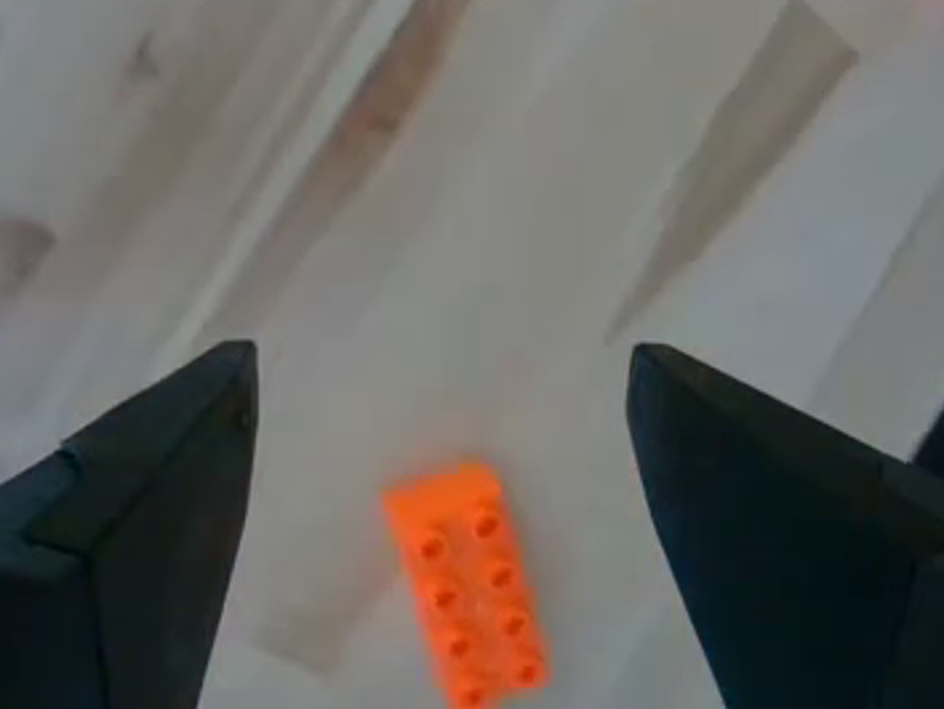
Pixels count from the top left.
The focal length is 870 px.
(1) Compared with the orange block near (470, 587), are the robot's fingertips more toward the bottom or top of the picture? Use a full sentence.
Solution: The robot's fingertips are nearer the top of the picture than the orange block near (470, 587).
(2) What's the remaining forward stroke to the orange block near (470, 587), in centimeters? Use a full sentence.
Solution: The forward distance from the fingertips along the gripper's pointing direction to the orange block near (470, 587) is 10.0 cm.
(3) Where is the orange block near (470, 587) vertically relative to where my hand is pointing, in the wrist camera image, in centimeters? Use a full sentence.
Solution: In the gripper frame, the vertical correction needed to align with the orange block near (470, 587) is 12.2 cm down.
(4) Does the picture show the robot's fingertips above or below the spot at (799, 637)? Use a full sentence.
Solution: In the picture, the robot's fingertips are above the spot at (799, 637).
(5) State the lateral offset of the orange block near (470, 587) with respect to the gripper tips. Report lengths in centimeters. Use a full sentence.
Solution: To line the gripper up with the orange block near (470, 587), it needs to move 1.5 cm to the right.
